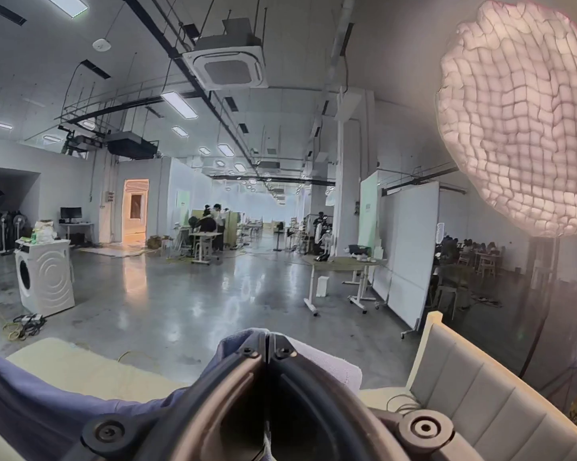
Estimate how far from the lens pixel <302, 215> is. Report lengths in m. Just the number.
7.1
Estimate how far from the lens pixel <164, 56> is. Report lengths in m. Just the number.
3.6
Estimate how far from the lens pixel <418, 210> is. Report lengths in m. Just the number.
2.6
Estimate how far from the lens pixel <159, 204> is. Report lengths in m. Just the number.
6.2
Estimate how far from the lens pixel <159, 197> is. Report lengths in m. Just the number.
6.2
Estimate how far from the lens pixel <121, 83> is. Report lengths in m. Just the number.
4.2
Distance of pixel <221, 227> from the lens? Report lengths in m. Just the number.
6.4
Straight-line distance, pixel <418, 210> to pixel <164, 56>? Report lengths in m. Just the number.
5.8
